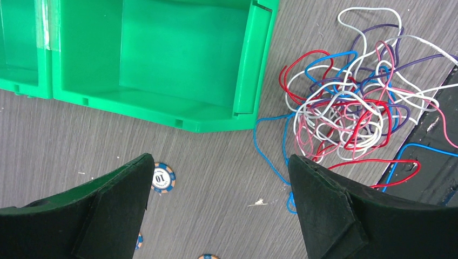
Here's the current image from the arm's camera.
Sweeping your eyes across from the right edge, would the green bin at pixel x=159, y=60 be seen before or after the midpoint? After.
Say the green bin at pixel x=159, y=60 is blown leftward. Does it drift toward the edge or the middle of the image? The edge.
